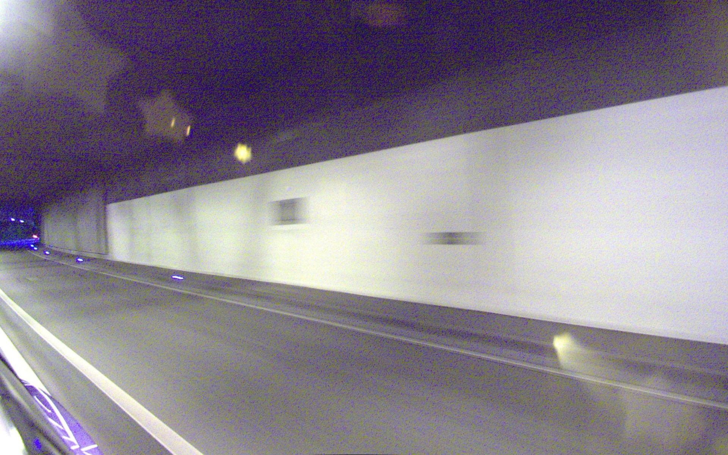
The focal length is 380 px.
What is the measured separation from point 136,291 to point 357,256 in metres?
6.53

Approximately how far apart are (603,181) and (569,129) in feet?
2.59

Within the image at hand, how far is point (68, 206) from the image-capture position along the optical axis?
25552mm

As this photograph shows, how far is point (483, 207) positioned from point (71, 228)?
28.3 m

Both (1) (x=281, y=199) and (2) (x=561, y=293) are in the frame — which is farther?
(1) (x=281, y=199)

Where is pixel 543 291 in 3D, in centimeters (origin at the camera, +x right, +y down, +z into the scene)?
(254, 87, 517)

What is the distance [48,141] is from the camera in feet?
45.8

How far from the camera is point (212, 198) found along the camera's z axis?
11.3 metres

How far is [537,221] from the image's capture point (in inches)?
206

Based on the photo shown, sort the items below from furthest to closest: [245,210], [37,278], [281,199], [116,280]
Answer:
[37,278] > [116,280] > [245,210] > [281,199]

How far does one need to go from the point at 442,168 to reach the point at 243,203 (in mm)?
6010

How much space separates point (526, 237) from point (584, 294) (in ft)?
3.28

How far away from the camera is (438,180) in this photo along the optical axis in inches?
246

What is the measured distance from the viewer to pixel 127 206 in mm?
16689

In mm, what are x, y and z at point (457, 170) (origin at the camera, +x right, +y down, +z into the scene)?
(1584, -872, 6027)

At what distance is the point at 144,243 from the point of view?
15337mm

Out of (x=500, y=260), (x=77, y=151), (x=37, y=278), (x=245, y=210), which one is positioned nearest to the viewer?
(x=500, y=260)

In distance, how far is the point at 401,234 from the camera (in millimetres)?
6770

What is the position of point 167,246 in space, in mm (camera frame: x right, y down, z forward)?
(-6947, 725, 13740)

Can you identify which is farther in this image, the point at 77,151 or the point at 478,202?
the point at 77,151

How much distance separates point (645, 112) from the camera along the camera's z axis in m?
4.48

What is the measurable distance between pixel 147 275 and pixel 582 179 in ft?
41.8

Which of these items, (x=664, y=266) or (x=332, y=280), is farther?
(x=332, y=280)
